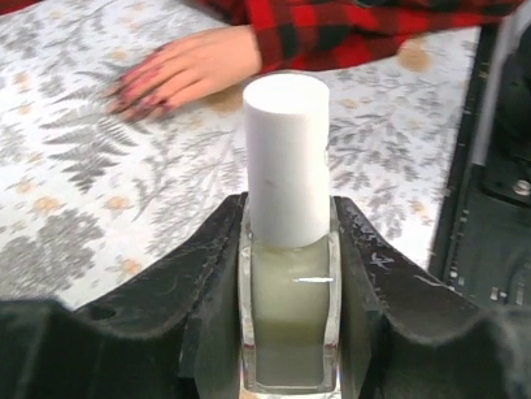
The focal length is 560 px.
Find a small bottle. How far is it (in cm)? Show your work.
Position in the image: (290, 259)
Edges: (242, 234), (336, 234)
Apparent size = 336 − 242 = 94 px
Real size ≈ 2.0 cm
Distance from the camera = focal length × real size ÷ apparent size = 560 × 2.0 ÷ 94 = 11.9 cm
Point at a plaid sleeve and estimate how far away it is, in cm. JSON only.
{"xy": [321, 34], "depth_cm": 57.6}
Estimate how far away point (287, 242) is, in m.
0.110
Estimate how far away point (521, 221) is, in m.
0.510
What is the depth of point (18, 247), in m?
0.446
